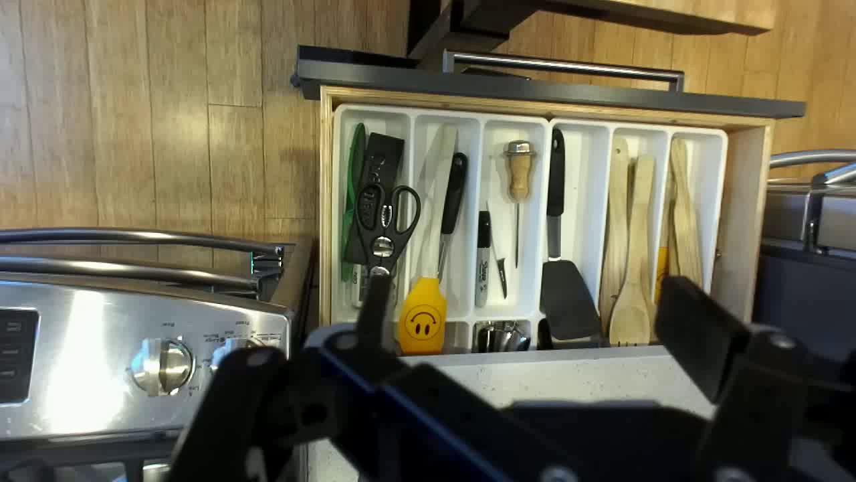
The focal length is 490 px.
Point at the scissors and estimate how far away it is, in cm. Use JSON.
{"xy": [384, 239], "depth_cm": 63.4}
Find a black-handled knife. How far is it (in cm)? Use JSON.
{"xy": [459, 159], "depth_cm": 66.0}
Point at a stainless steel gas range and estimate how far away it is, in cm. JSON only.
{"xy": [120, 329], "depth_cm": 47.6}
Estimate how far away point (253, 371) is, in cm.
10.4
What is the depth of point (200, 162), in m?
1.35
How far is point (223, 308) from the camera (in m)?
0.50
